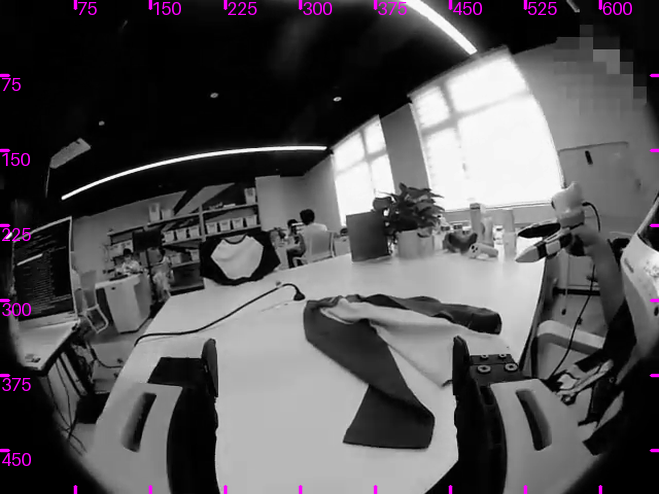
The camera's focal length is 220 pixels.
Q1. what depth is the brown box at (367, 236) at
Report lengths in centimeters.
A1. 114.6 centimeters

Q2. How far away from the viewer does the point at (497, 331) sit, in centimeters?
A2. 26.6 centimeters

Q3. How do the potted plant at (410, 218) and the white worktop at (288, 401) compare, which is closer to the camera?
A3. the white worktop

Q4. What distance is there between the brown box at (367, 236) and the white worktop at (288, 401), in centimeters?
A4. 98.1 centimeters

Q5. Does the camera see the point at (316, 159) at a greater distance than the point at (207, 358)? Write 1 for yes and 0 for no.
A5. 1

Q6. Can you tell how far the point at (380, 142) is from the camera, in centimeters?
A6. 324.8 centimeters

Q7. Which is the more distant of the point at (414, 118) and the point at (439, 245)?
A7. the point at (414, 118)

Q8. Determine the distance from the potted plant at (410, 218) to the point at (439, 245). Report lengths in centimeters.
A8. 27.5 centimeters

